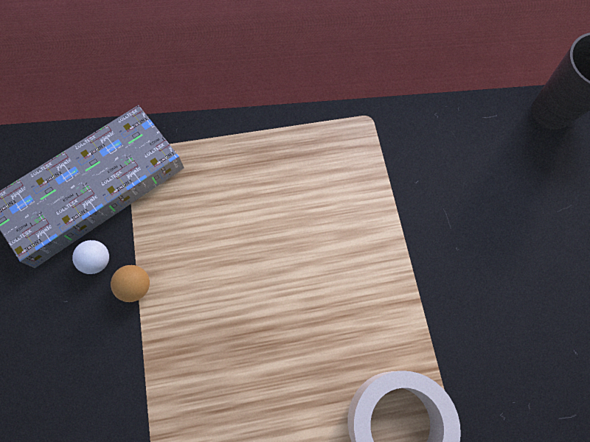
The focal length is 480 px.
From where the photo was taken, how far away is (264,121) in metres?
0.651

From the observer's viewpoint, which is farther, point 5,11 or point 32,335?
point 5,11

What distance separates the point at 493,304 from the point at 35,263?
0.553 meters

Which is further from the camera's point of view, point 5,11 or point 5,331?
point 5,11

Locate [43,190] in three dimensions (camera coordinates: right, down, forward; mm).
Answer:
(-300, -37, 572)

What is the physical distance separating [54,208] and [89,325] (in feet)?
0.474

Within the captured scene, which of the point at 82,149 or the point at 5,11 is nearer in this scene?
the point at 82,149

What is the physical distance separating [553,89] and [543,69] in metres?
0.618

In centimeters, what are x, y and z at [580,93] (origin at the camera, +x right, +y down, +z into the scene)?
(34.0, -15.3, 57.0)

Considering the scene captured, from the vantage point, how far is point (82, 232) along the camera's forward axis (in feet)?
1.916

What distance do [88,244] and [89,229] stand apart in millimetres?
43

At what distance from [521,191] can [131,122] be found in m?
0.513

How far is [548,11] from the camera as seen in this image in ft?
3.076

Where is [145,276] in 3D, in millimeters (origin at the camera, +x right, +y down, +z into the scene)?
(-172, 64, 550)

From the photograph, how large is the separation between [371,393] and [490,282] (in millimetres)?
212

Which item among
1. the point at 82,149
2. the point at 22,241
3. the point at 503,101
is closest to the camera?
the point at 22,241

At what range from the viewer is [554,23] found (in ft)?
3.194

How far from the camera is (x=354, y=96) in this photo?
115.6 centimetres

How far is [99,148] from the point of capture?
59.1cm

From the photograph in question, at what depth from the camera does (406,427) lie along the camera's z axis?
1.755 ft

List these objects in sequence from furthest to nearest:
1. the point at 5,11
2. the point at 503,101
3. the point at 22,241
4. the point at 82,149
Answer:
the point at 5,11, the point at 503,101, the point at 82,149, the point at 22,241

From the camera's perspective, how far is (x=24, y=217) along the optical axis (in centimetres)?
56.1

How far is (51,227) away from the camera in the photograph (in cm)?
55.8
